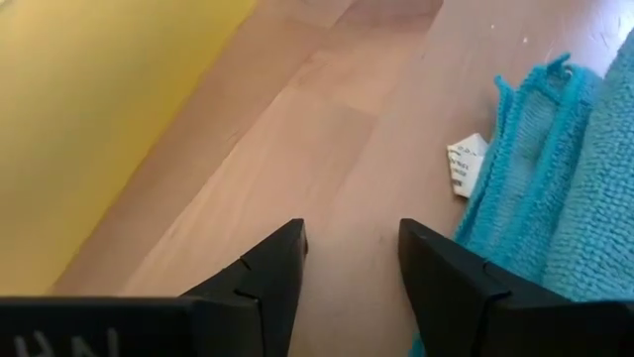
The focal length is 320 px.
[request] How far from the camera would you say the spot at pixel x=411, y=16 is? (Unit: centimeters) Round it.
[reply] 17 centimeters
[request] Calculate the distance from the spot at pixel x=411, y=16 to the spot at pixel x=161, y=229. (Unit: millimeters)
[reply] 158 millimeters
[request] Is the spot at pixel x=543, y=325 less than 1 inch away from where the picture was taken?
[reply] no
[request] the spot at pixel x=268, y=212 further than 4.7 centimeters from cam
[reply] yes
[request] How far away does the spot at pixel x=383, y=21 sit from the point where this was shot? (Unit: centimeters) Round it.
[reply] 17 centimeters
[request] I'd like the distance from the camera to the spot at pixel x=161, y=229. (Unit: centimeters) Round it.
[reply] 11 centimeters
